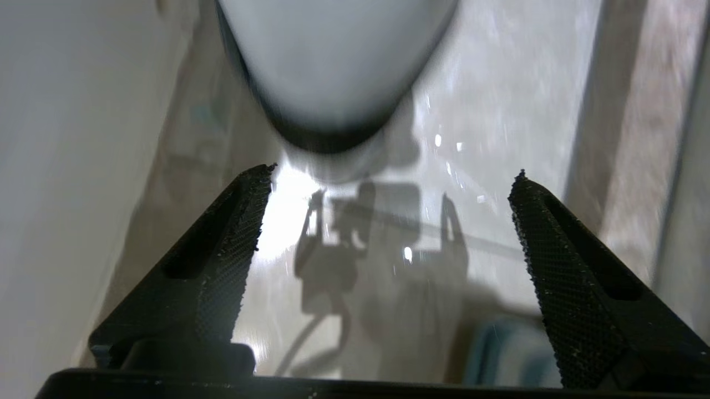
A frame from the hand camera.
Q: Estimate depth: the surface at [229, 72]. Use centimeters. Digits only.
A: 23.7
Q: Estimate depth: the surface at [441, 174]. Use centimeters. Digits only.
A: 24.7
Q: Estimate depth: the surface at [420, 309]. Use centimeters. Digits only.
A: 24.3
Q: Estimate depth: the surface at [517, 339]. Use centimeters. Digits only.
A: 20.7
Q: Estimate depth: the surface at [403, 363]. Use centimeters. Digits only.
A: 24.1
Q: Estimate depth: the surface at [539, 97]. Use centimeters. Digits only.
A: 25.5
